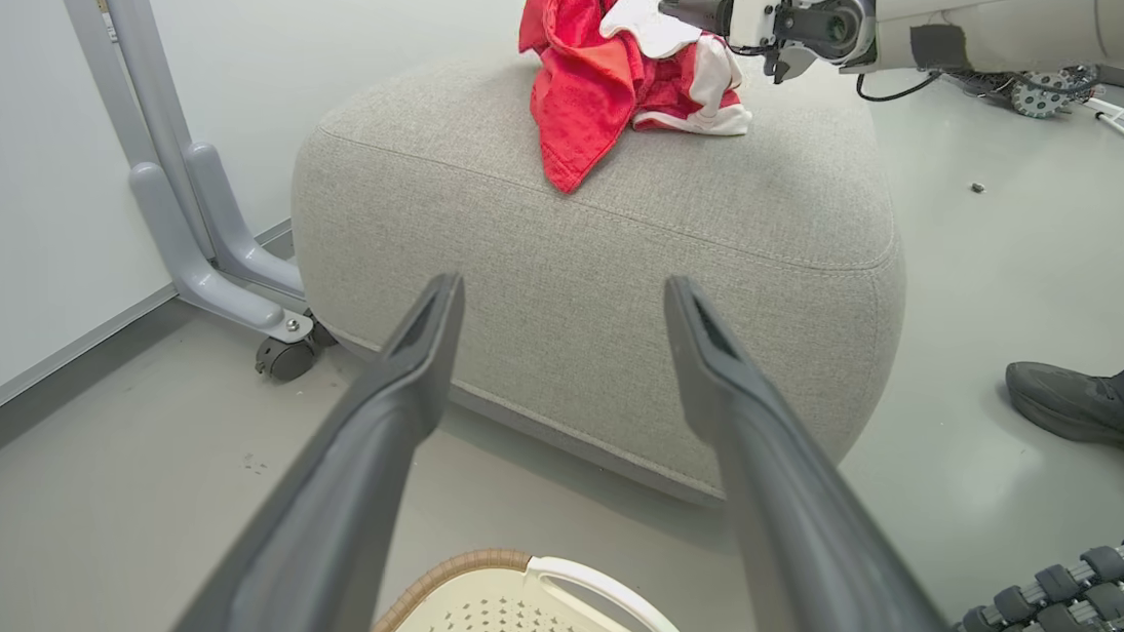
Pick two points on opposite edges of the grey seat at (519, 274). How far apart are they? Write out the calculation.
Real size ≈ 56.1 cm
Endpoints: (300, 267), (902, 288)
Size in pixels = √((902 − 300)² + (288 − 267)²) = 602 px
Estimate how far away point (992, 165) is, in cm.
153.4
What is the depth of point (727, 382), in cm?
9.5
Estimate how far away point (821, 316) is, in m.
0.35
